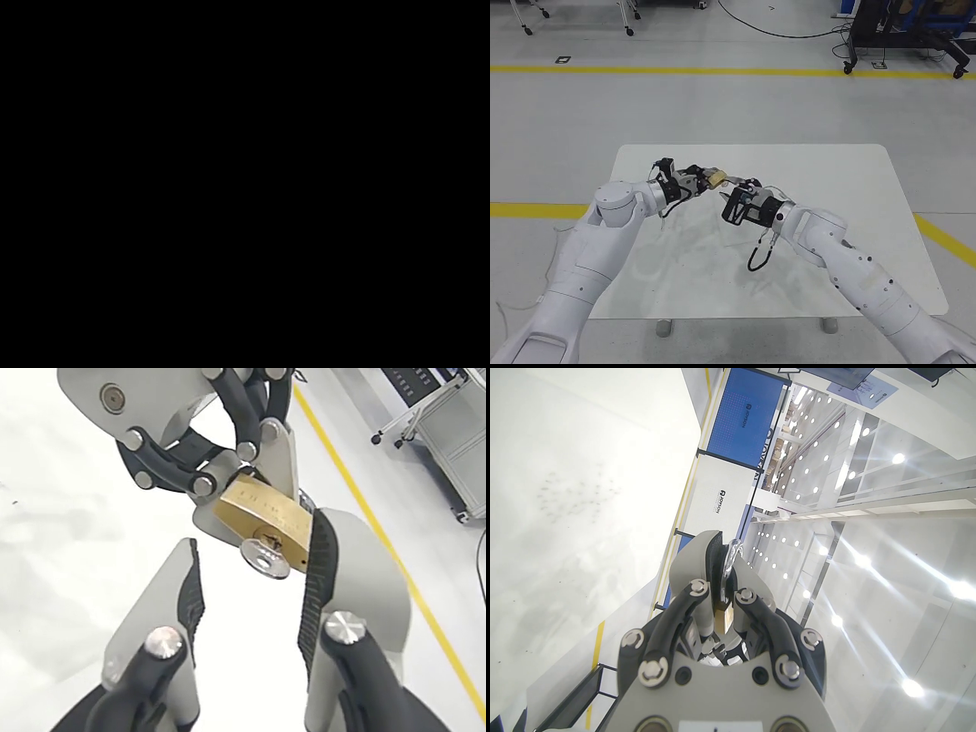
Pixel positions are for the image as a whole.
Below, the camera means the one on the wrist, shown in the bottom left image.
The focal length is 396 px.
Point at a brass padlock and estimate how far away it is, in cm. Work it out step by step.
Location: (265, 513)
Edges: (258, 539), (282, 494)
Size in pixels = sqrt((282 - 258)^2 + (539 - 494)^2) = 51 px
True size ≈ 2.1 cm
Depth = focal length * true size / size in pixels = 396 * 2.1 / 51 = 16.3 cm
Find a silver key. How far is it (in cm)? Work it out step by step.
Location: (269, 557)
Edges: (242, 543), (287, 574)
Size in pixels = sqrt((287 - 242)^2 + (574 - 543)^2) = 55 px
True size ≈ 2.2 cm
Depth = focal length * true size / size in pixels = 396 * 2.2 / 55 = 15.8 cm
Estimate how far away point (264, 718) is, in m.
0.355
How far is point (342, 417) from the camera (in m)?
2.753
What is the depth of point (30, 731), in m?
0.255
